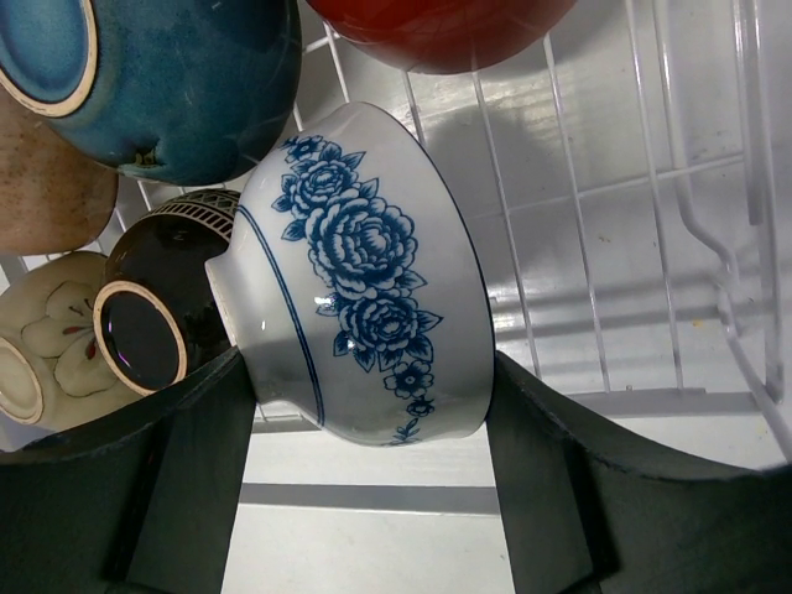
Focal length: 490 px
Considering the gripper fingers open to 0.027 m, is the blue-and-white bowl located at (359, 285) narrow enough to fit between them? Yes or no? no
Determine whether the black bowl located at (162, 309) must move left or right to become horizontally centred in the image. right
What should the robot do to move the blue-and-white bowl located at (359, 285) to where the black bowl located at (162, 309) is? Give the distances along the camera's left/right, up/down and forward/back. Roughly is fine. 0.08 m to the left, 0.01 m down and 0.07 m forward
